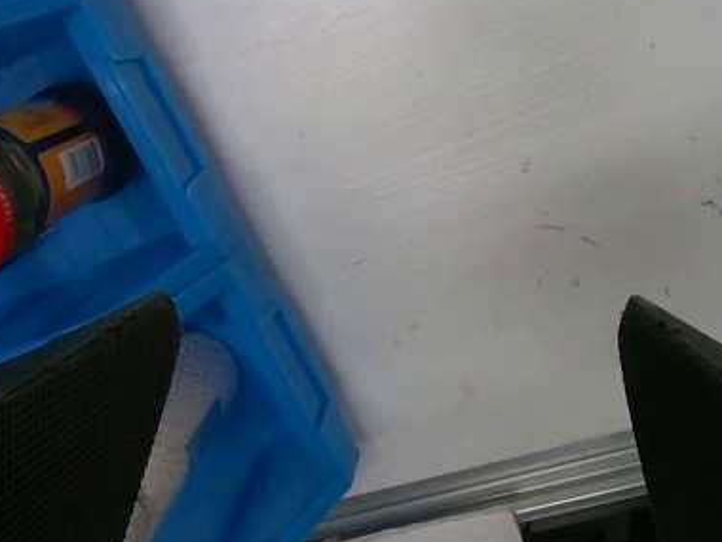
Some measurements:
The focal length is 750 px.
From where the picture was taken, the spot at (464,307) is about 43.9 cm away.
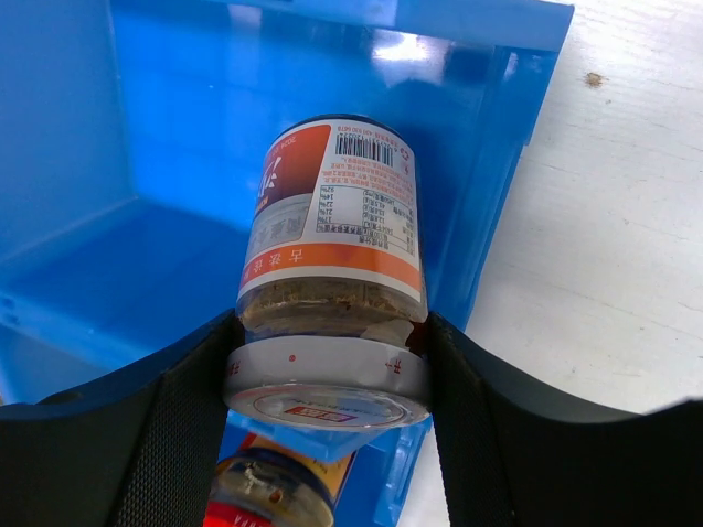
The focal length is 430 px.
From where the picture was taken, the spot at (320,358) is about 10.6 cm away.
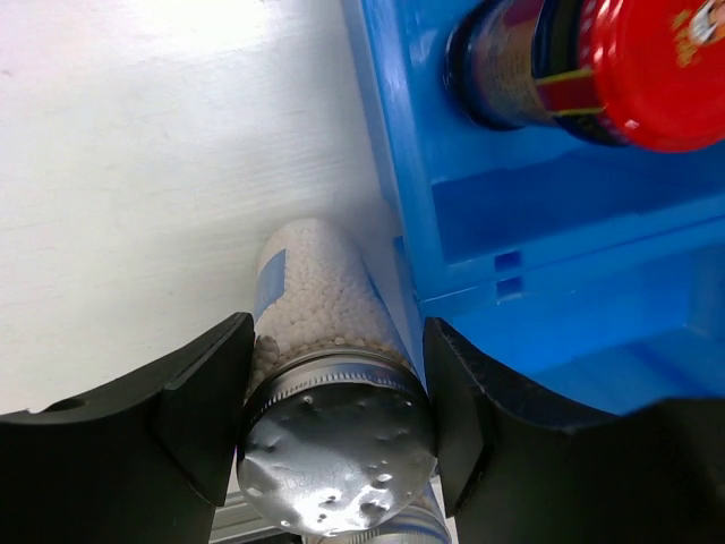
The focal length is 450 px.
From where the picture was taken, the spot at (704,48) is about 12.0 cm away.
